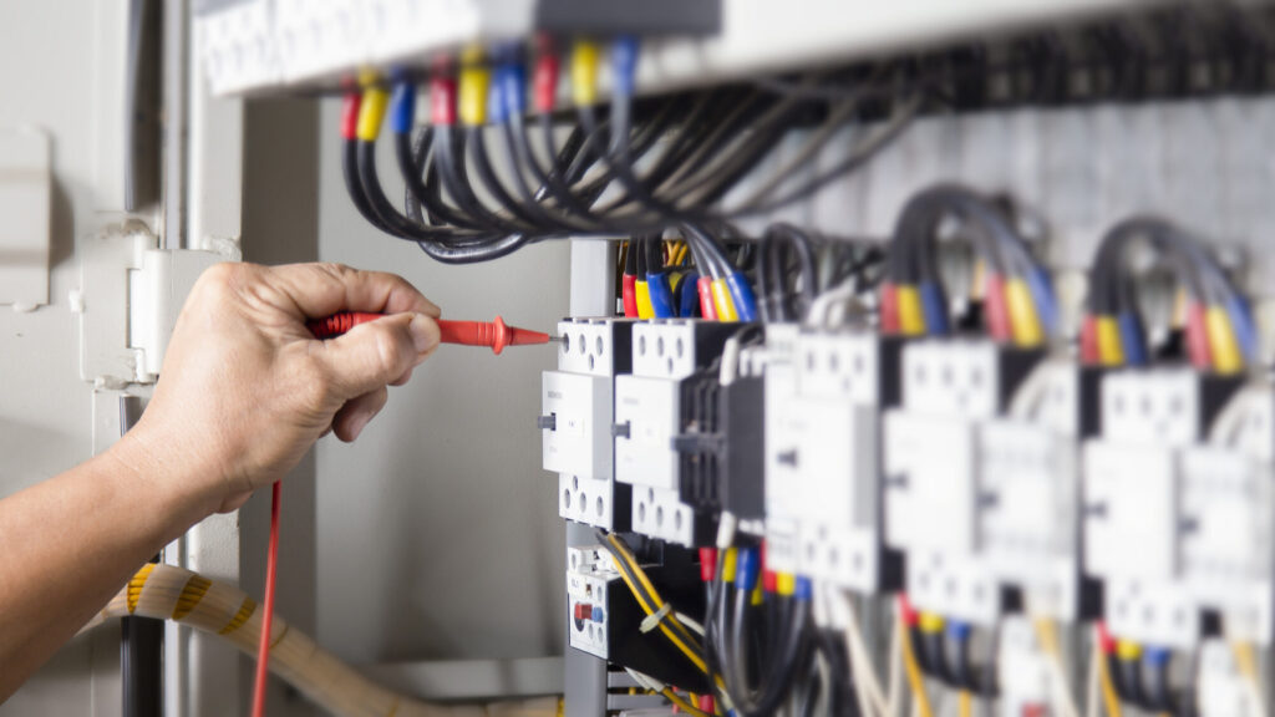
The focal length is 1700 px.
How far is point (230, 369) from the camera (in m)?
0.690
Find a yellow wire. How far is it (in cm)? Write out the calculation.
Location: (655, 609)
Edges: (606, 535), (705, 674)
Apparent span = √((705 − 606)² + (674 − 535)²) = 171 px
Physical span ≈ 7.4 cm
Distance = focal length × physical span / apparent span = 1700 × 7.4 / 171 = 73.6 cm
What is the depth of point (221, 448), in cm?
69.7
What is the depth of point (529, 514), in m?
1.124
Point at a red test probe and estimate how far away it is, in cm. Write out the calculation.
Location: (446, 329)
Edges: (306, 321), (550, 340)
Apparent span = √((550 − 306)² + (340 − 321)²) = 245 px
Physical span ≈ 10.2 cm
Distance = focal length × physical span / apparent span = 1700 × 10.2 / 245 = 70.8 cm
